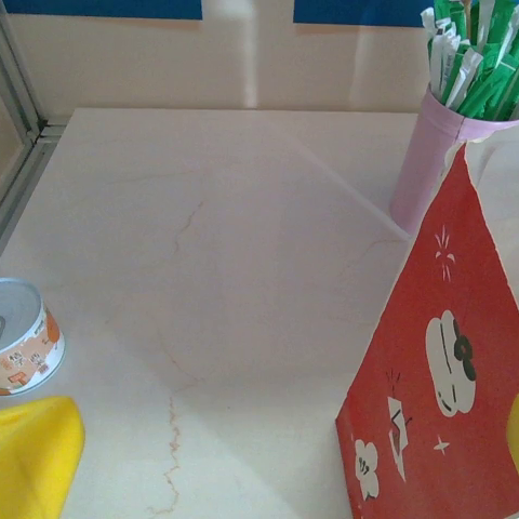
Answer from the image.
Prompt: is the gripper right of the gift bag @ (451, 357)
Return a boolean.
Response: false

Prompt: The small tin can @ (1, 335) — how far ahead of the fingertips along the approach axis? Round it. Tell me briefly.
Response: 0.19 metres.

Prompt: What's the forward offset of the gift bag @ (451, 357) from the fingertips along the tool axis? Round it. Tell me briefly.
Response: About 0.05 metres along the axis.

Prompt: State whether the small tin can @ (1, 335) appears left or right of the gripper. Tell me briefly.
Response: Left for the small tin can @ (1, 335).

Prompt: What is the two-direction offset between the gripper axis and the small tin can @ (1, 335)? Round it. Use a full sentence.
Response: It's 0.22 metres to the left and 0.12 metres down in the gripper's frame.

